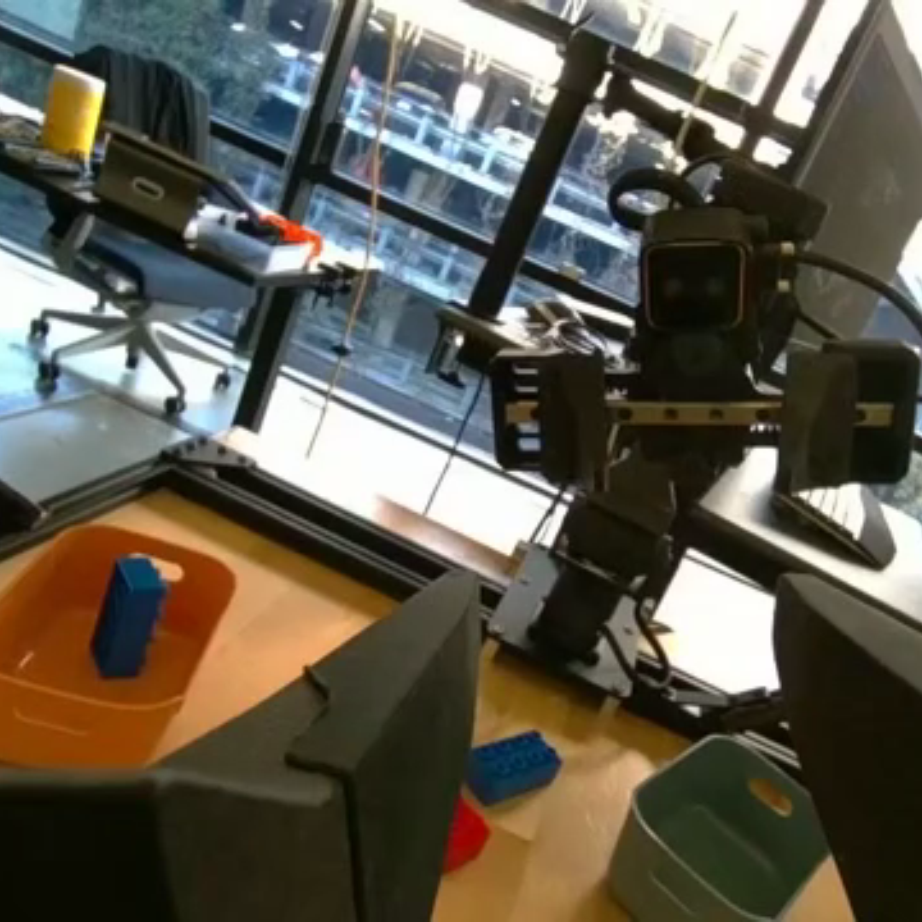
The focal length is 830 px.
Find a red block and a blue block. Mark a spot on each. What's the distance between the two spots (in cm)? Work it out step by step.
Red block: pixel (475, 833), depth: about 47.2 cm
Blue block: pixel (131, 603), depth: about 47.9 cm
Offset in the image plane: about 23.9 cm
Depth offset = 47.9 - 47.2 = 0.7 cm
Distance = sqrt(offset in the image plane^2 + depth offset^2) = sqrt(23.9^2 + 0.7^2) = 23.9 cm
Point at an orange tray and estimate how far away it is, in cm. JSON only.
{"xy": [52, 718], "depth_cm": 38.9}
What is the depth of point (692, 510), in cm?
106.3
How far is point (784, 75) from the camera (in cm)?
291.3
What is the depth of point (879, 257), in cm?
123.8
